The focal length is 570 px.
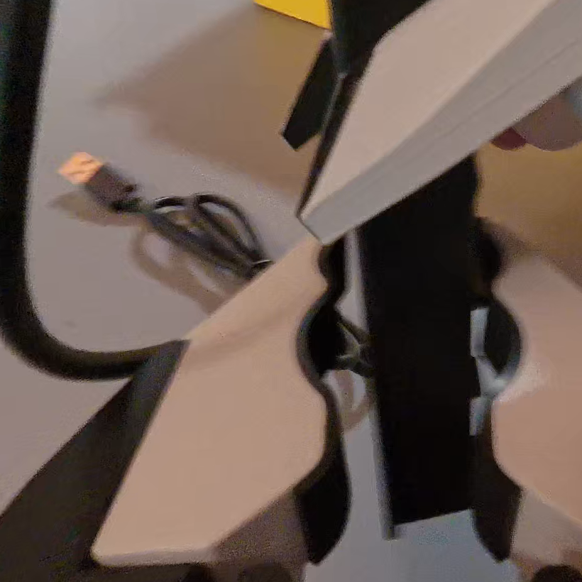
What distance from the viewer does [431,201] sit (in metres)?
0.087

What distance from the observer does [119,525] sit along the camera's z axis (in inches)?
2.85

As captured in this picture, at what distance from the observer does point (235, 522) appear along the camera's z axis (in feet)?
0.228

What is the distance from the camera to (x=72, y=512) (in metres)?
0.075

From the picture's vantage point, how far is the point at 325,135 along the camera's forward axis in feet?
0.264

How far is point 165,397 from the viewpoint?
0.292 feet

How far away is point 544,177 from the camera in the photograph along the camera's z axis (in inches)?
10.80

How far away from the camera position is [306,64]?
0.347 m

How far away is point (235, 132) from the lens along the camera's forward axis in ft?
1.009

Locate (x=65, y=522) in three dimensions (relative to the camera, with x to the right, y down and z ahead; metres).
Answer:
(-0.024, 0.026, 0.074)
